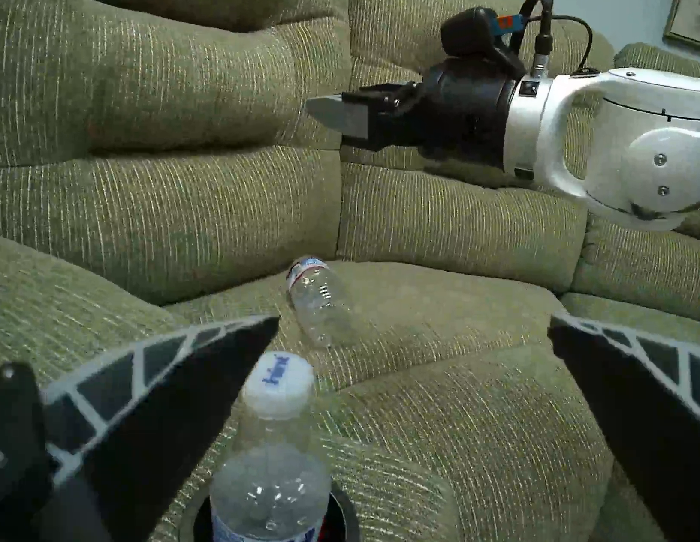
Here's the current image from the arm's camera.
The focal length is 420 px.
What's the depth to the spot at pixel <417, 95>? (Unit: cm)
28.2
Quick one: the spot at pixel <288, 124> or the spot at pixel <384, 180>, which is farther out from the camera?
spot at pixel <384, 180>
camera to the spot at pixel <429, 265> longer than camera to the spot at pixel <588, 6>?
no
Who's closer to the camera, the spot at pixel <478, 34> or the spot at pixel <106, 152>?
spot at pixel <478, 34>
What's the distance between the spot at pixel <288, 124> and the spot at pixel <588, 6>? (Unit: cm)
117.3
